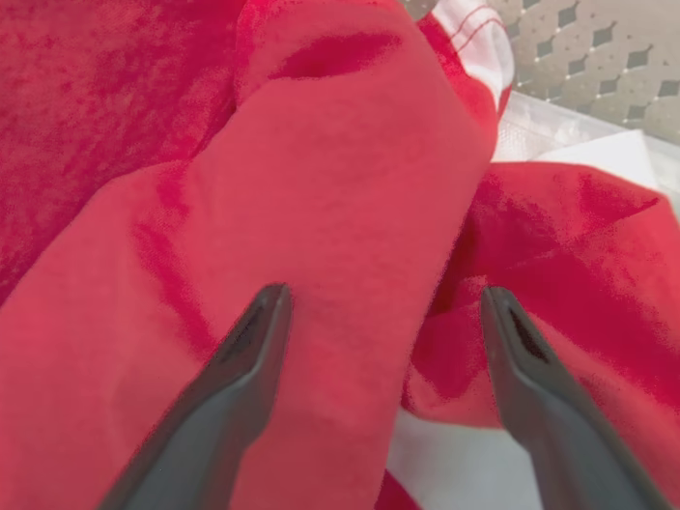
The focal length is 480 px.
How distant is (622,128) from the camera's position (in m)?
0.159

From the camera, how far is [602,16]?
0.137 m

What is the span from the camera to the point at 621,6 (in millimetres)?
131

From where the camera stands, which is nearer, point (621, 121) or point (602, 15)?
point (602, 15)

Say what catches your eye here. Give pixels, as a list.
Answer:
- clothing (335, 164)
- white liner sheet (469, 484)

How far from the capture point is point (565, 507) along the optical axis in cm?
6.3

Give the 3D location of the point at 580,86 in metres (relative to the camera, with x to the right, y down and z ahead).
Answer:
(0.084, -0.059, 0.159)

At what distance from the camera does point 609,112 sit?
158 millimetres

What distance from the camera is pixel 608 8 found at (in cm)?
13.4

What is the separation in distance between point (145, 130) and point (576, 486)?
0.449 ft

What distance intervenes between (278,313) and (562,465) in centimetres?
5.6

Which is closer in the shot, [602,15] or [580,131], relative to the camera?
[602,15]

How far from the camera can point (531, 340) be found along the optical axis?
8.6 centimetres

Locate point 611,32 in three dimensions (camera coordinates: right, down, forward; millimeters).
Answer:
(82, -68, 138)

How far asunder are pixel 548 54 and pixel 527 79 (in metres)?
0.013

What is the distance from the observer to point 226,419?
0.073m
